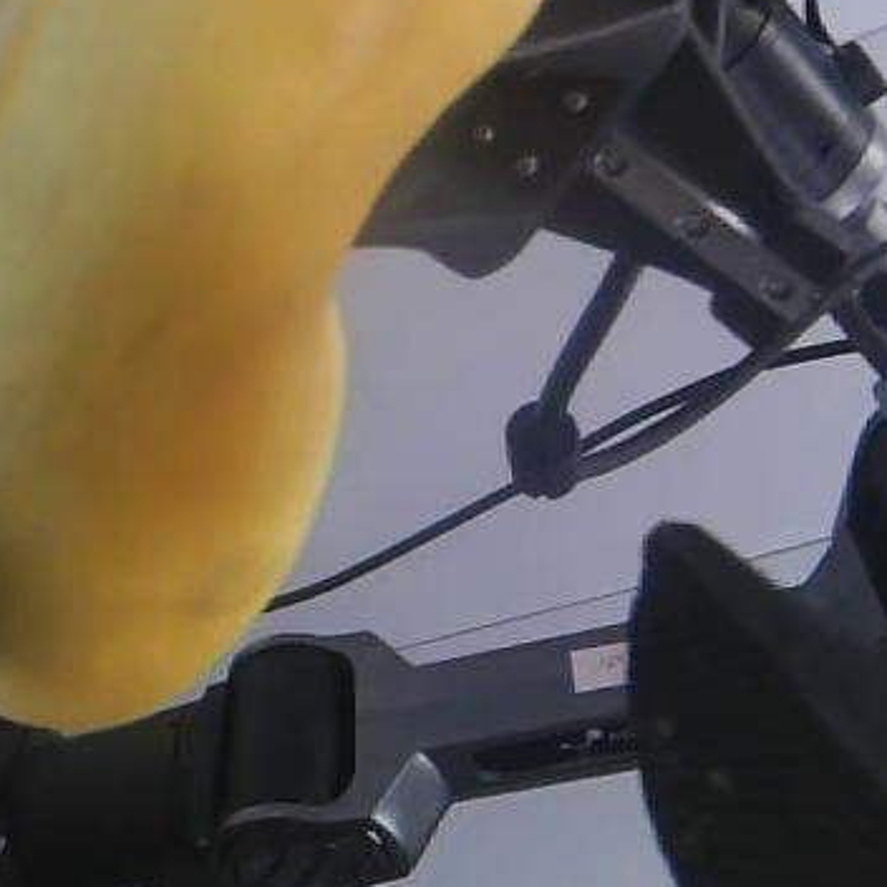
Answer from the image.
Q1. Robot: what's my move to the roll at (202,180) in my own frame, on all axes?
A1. The fingertips will meet the roll at (202,180) after a gripper-frame move of 0.008 m left, 0.046 m up and 0.006 m back.

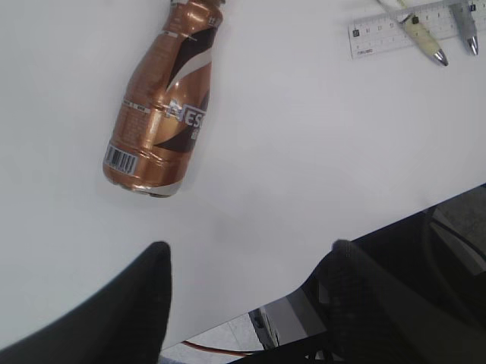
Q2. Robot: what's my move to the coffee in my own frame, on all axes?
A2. The fingertips will meet the coffee after a gripper-frame move of 0.056 m left, 0.019 m up and 0.142 m forward.

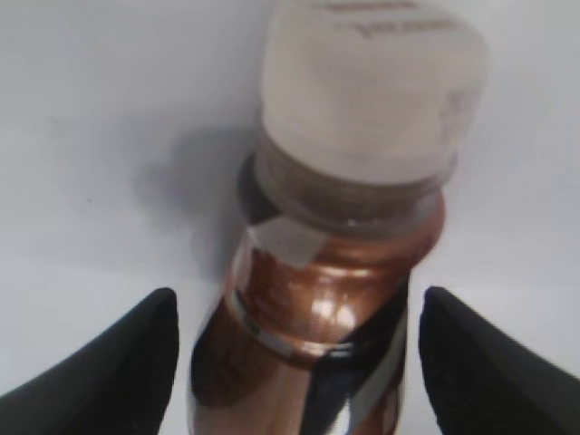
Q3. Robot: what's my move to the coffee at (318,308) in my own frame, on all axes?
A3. The fingertips will meet the coffee at (318,308) after a gripper-frame move of 0.003 m right, 0.027 m up and 0.034 m back.

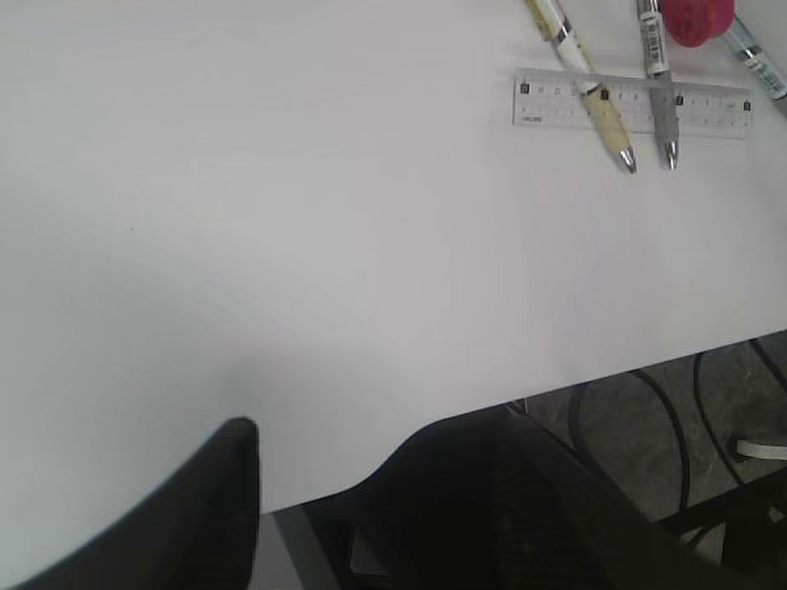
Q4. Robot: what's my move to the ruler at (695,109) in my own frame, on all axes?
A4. The fingertips will meet the ruler at (695,109) after a gripper-frame move of 0.192 m right, 0.036 m up and 0.304 m forward.

